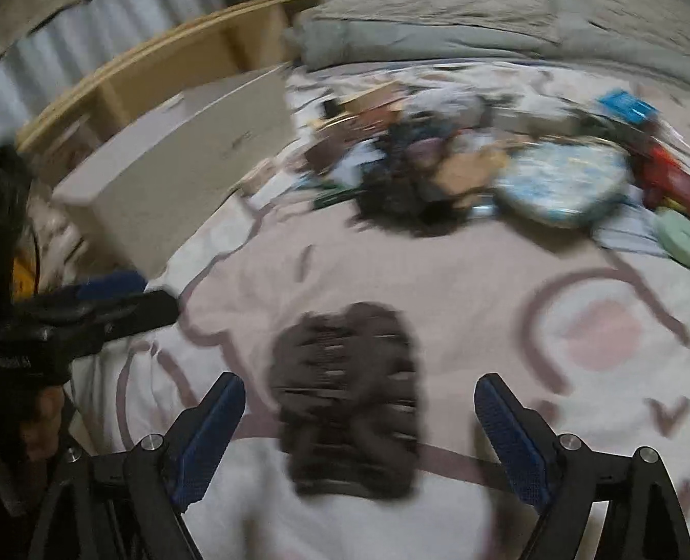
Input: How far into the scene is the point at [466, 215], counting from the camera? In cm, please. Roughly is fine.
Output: 20 cm
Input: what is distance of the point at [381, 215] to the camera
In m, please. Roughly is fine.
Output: 0.23 m
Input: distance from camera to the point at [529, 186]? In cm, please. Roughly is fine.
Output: 17 cm
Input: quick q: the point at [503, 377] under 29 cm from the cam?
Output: Yes
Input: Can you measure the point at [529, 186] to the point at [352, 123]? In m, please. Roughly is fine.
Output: 0.26 m
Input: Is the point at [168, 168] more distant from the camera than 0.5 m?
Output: No
